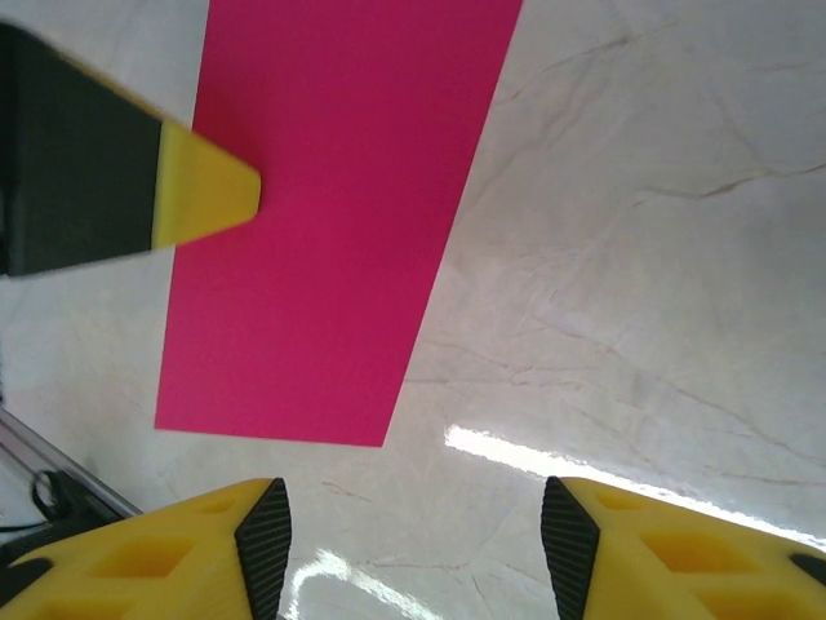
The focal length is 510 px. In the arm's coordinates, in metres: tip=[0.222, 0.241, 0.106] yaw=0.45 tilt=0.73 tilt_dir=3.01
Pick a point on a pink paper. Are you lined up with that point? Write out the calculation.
Pink paper: pixel (354, 102)
Spot straight below the gripper: (586, 394)
Error right in the picture: about -0.067 m
Error up in the picture: about 0.099 m
Picture right, in the arm's axes = (cos(yaw), sin(yaw)) = (cos(0.45), sin(0.45)) = (0.900, 0.435)
Picture up, in the arm's axes = (-sin(yaw), cos(yaw)) = (-0.435, 0.900)
Move = error right * picture right + error up * picture up = -0.067 * (0.900, 0.435) + 0.099 * (-0.435, 0.900) = (-0.103, 0.060) m
New position = tip + move = (0.222, 0.241) + (-0.103, 0.060) = (0.119, 0.301) m
Length of the move = sqrt((-0.103)^2 + 0.060^2) = 0.119 m
Lined up (within 0.02 m)? 0.119 >= 0.02, so no
